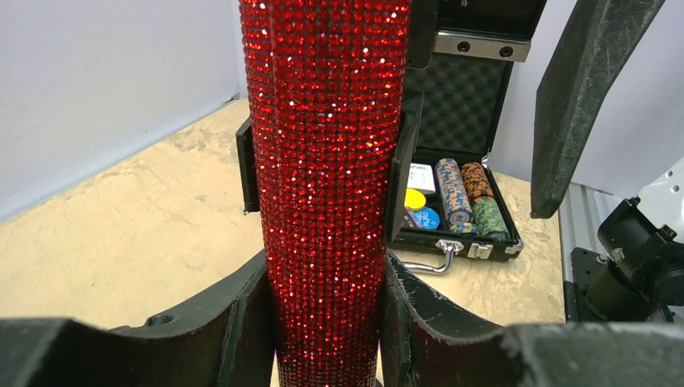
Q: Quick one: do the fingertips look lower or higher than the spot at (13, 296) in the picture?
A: higher
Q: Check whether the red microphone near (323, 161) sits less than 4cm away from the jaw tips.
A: no
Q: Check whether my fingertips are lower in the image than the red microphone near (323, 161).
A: yes
